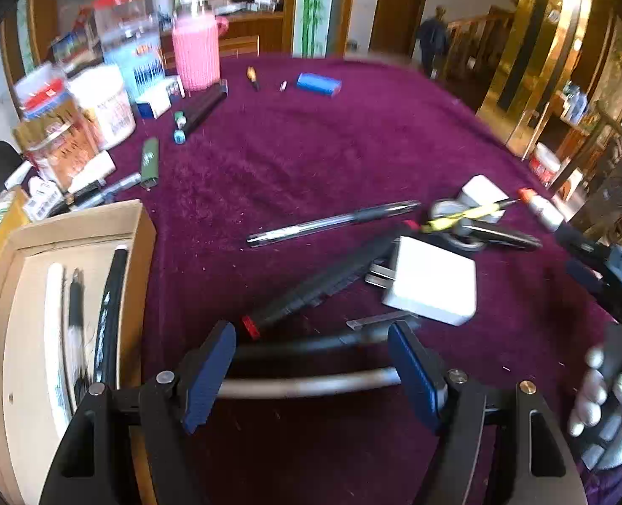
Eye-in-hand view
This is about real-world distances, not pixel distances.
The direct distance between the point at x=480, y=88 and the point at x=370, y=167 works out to 322.2 cm.
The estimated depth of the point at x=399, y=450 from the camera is 11.4 cm.
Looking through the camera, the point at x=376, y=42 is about 337.5 cm away.
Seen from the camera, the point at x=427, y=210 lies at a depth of 22.6 cm.
